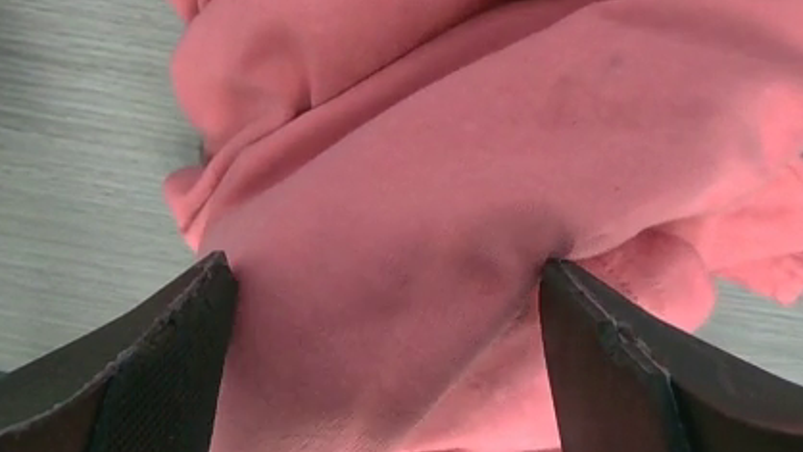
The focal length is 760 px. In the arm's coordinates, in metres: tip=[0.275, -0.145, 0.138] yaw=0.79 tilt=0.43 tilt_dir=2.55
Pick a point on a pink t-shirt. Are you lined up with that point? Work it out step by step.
Pink t-shirt: pixel (561, 0)
Where the gripper would land: (392, 269)
Offset right in the image ~ 0.036 m
Offset up in the image ~ 0.040 m
Image right, in the arm's axes = (cos(yaw), sin(yaw)) = (cos(0.79), sin(0.79)) = (0.704, 0.710)
Image up, in the arm's axes = (-sin(yaw), cos(yaw)) = (-0.710, 0.704)
Move = offset right * image right + offset up * image up = 0.036 * (0.704, 0.710) + 0.040 * (-0.710, 0.704) = (-0.003, 0.054) m
Target = tip + move = (0.275, -0.145) + (-0.003, 0.054) = (0.272, -0.091) m
Distance to move = sqrt((-0.003)**2 + 0.054**2) = 0.054 m
Lined up (within 0.02 m)? 0.054 >= 0.02, so no
